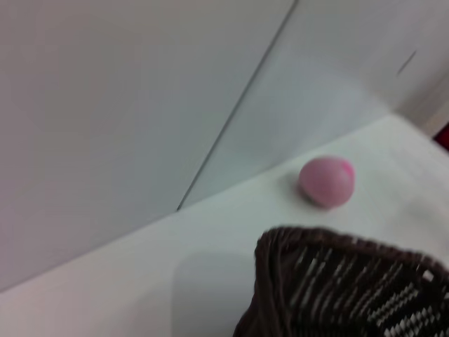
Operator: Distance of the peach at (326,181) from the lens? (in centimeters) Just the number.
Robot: 49.2
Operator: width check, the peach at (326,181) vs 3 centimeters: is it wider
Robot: yes
